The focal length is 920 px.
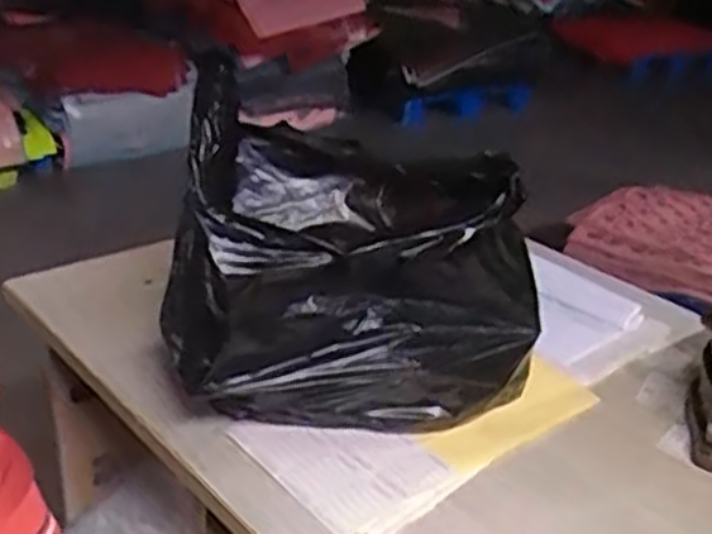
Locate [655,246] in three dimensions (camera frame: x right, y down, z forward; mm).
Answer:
(911, -63, 2783)

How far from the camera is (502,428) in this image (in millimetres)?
909

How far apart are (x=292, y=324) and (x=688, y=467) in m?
0.409

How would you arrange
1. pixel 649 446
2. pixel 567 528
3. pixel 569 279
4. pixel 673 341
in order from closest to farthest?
pixel 567 528 → pixel 649 446 → pixel 673 341 → pixel 569 279

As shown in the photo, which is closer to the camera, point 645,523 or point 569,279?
point 645,523

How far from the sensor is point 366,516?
0.797m

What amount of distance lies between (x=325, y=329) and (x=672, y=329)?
1.495 feet

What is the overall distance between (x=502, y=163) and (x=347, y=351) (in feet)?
0.732

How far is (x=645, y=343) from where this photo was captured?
42.09 inches

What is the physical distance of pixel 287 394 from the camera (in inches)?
33.71

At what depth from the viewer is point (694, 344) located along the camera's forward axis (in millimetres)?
1077

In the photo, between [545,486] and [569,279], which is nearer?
[545,486]

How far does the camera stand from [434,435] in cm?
90.4

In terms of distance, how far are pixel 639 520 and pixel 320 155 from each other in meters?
0.469

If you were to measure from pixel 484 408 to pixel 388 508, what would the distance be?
0.156m

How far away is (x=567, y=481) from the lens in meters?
0.878

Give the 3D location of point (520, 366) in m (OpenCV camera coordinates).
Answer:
(0.167, 0.101, 0.934)

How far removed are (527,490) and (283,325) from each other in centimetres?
27.4

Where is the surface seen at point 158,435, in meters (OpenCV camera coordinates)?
(-0.192, 0.165, 0.905)

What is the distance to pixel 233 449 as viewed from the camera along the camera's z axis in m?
0.886

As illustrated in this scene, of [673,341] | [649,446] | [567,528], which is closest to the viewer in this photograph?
[567,528]

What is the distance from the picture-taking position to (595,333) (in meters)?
1.139
